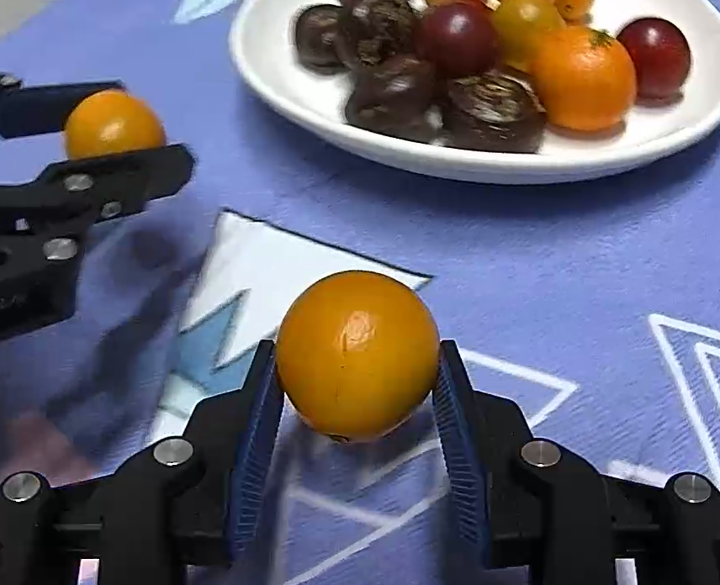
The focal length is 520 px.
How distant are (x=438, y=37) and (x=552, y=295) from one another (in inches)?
4.44

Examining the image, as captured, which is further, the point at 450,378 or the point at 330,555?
the point at 330,555

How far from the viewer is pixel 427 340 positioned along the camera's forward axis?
0.368 ft

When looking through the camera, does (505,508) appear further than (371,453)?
No

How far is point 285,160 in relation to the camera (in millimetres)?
217

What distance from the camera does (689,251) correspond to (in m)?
0.159

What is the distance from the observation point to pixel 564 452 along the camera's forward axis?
80 millimetres

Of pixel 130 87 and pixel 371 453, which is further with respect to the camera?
pixel 130 87

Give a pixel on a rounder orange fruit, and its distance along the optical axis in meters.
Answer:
(357, 354), 0.104 meters

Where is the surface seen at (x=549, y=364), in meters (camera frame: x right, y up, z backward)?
(0.057, -0.023, -0.149)

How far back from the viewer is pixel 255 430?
0.091 m

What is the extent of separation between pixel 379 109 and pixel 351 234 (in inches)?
1.84

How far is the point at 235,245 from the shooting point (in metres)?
0.195

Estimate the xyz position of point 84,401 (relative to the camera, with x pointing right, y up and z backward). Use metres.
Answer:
(-0.097, -0.041, -0.163)

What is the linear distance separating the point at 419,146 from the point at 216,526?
0.125 meters

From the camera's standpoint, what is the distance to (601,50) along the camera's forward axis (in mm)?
165

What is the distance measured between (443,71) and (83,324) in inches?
6.96

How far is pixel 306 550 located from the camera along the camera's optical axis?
12.9 centimetres
